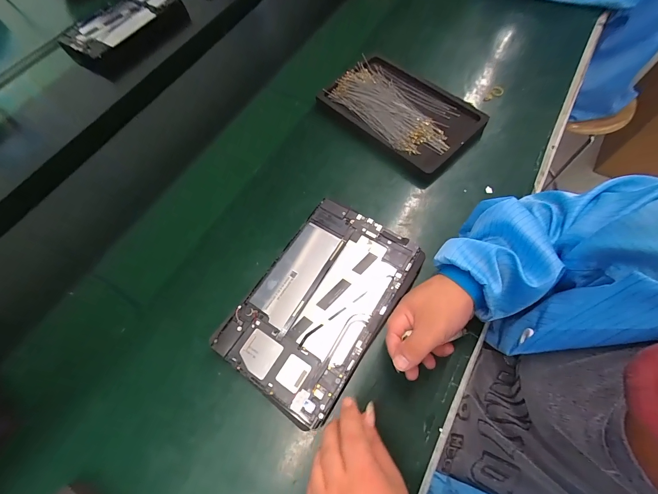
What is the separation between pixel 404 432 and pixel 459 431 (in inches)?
2.31

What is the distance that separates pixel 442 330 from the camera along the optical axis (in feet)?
0.907

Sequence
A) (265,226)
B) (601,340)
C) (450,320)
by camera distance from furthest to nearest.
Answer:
1. (265,226)
2. (450,320)
3. (601,340)

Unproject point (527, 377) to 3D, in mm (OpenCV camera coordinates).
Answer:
(170, 112, 257)

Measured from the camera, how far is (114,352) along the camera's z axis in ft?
1.254

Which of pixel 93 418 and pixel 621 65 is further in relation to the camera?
pixel 621 65

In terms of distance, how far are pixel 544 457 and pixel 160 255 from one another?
1.596 feet

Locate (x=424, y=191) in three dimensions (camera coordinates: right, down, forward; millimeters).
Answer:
(141, -81, 442)

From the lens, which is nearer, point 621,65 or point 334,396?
point 334,396

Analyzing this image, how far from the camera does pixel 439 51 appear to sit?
2.567ft

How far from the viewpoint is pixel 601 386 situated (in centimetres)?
19.0

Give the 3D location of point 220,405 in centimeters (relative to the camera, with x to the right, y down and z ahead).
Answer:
(-12.6, 18.4, 34.9)

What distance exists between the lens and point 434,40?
2.502 ft

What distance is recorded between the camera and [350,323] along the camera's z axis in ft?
1.141

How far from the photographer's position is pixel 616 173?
111.8cm

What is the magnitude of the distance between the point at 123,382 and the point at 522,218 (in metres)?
0.476

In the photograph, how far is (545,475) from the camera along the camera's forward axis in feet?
0.668

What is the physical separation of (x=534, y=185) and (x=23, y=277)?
1.064 meters

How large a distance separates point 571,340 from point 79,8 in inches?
48.76

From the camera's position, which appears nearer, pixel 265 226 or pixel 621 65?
pixel 265 226

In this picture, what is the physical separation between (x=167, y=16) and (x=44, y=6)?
426mm

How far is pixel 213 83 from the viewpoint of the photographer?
547mm

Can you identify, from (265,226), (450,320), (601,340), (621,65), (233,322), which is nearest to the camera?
(601,340)
